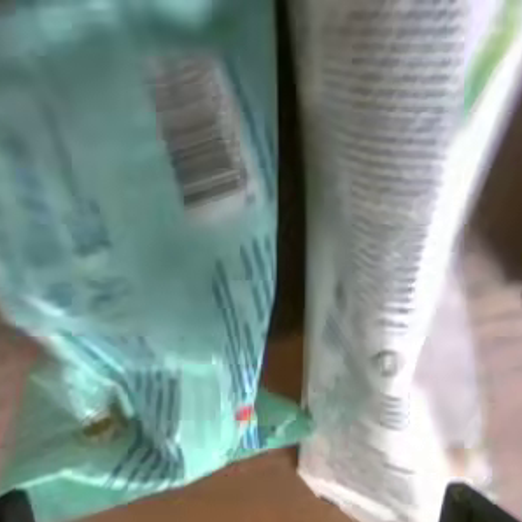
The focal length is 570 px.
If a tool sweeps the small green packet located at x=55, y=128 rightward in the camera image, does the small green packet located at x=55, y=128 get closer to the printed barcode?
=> yes
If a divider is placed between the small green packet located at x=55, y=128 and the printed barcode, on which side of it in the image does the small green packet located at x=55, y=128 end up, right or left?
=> left
